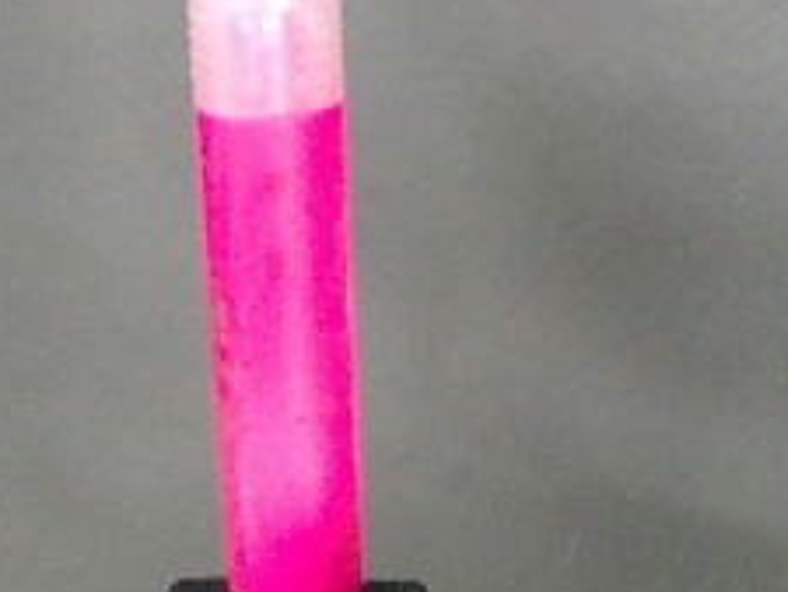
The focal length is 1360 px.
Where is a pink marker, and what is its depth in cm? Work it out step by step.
Pixel: (271, 373)
Edges: (210, 332), (353, 324)
Span in the image = √((353 − 210)² + (332 − 324)²) = 143 px
Actual span ≈ 1.5 cm
Distance from the camera = focal length × actual span / span in the image = 1360 × 1.5 / 143 = 14.3 cm
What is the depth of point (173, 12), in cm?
24.6
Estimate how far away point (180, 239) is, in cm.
25.8
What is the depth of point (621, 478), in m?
0.26
